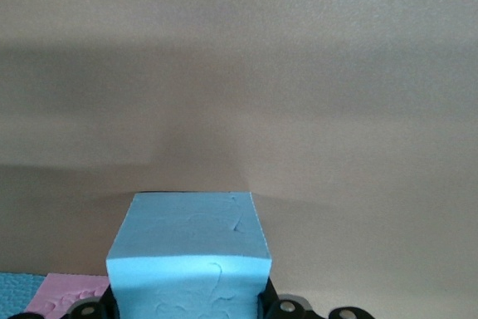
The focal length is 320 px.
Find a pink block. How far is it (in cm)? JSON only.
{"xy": [60, 290], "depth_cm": 18.2}
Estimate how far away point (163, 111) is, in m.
0.15
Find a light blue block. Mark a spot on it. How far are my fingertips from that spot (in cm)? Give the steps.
Where the fingertips would meet: pixel (193, 276), depth ≈ 16.4 cm
Light blue block: pixel (189, 259), depth ≈ 11.6 cm
Forward = object depth − fingertip depth = 11.6 − 16.4 = -4.8 cm
Right of the fingertips ≈ 0.2 cm
Down from the fingertips ≈ -2.4 cm
Distance = √(forward² + right² + down²) = √((-4.8)² + 0.2² + (-2.4)²) = 5.4 cm
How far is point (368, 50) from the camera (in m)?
0.14
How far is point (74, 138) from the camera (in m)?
0.16
